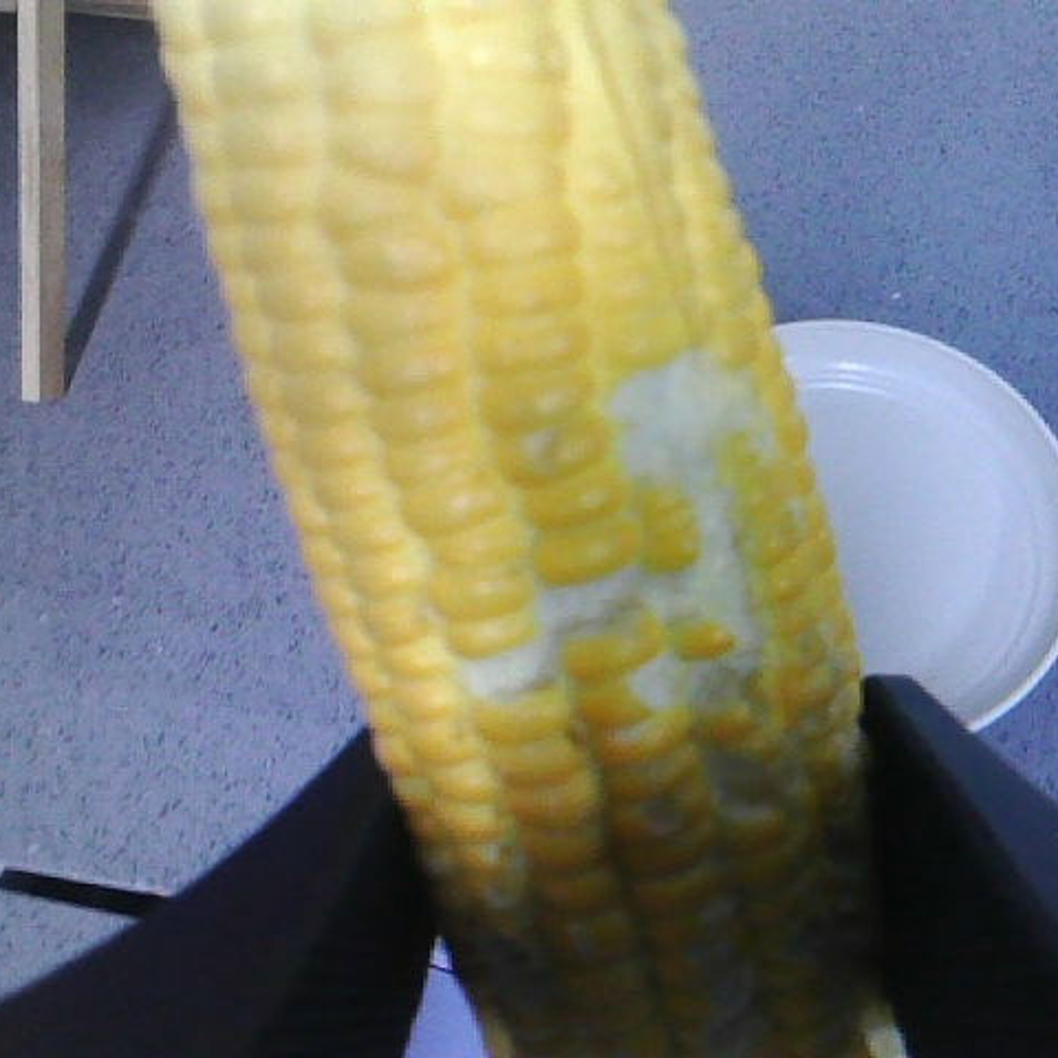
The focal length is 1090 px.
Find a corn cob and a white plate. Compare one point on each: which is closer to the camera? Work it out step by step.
Corn cob: pixel (534, 430), depth ≈ 8.3 cm
White plate: pixel (951, 490), depth ≈ 47.0 cm
Depths: 8.3 < 47.0
Closer: corn cob
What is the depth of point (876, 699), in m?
0.110
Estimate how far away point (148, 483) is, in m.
0.511
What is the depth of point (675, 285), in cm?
8.6
